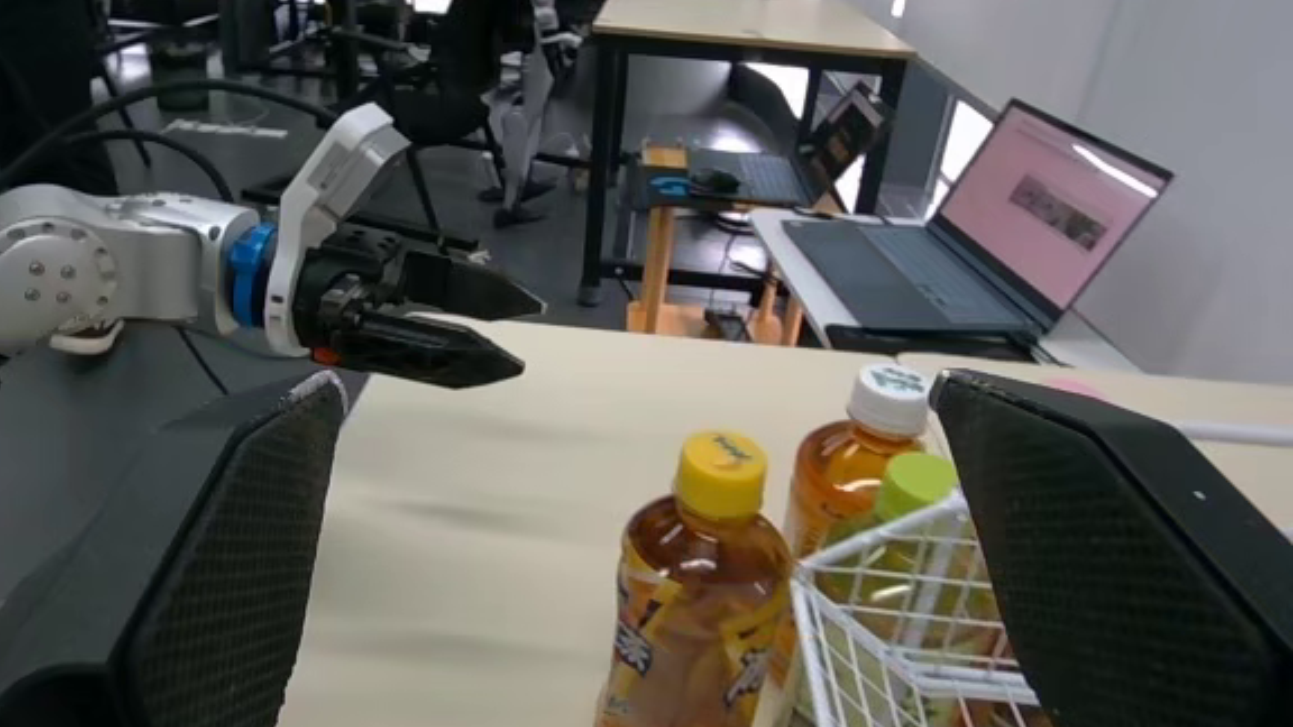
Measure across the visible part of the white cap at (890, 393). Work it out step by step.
Physical span ≈ 2.8 cm
Opposite edges: (885, 434), (894, 365)
Span in pixels = sqrt((894 - 885)^2 + (434 - 365)^2) = 70 px
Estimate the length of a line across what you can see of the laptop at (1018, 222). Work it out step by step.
Physical span ≈ 36.3 cm
Opposite edges: (851, 312), (1140, 157)
Span in pixels = sqrt((1140 - 851)^2 + (312 - 157)^2) = 328 px
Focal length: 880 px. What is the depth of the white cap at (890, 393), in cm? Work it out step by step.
Distance = focal length * physical span / span in pixels = 880 * 2.8 / 70 = 35.2 cm
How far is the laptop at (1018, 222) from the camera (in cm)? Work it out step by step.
Distance = focal length * physical span / span in pixels = 880 * 36.3 / 328 = 97.4 cm
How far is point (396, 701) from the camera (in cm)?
38.3
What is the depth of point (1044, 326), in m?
1.012
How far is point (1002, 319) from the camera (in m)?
1.014
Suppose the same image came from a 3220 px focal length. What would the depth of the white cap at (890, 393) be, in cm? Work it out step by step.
Distance = focal length * physical span / span in pixels = 3220 * 2.8 / 70 = 128.8 cm
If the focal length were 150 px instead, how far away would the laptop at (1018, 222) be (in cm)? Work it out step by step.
Distance = focal length * physical span / span in pixels = 150 * 36.3 / 328 = 16.6 cm
